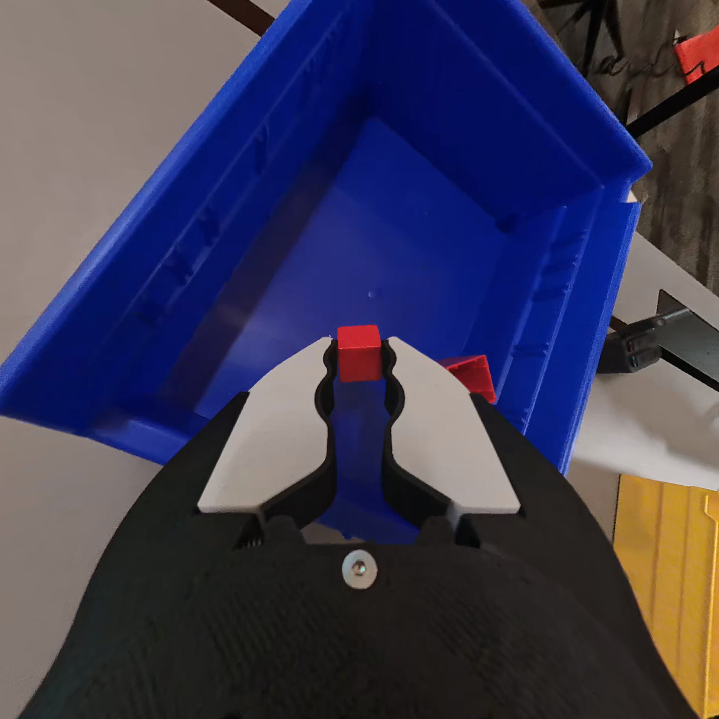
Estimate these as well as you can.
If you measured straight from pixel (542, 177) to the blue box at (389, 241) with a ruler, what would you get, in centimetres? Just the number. 12.6
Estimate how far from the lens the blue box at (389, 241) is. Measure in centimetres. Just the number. 24.2
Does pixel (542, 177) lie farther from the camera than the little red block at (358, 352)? yes
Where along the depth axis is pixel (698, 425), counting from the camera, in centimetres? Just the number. 52.6
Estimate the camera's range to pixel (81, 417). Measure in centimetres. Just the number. 11.8
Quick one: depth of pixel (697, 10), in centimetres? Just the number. 206.7
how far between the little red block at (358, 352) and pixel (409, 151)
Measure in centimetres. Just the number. 21.5
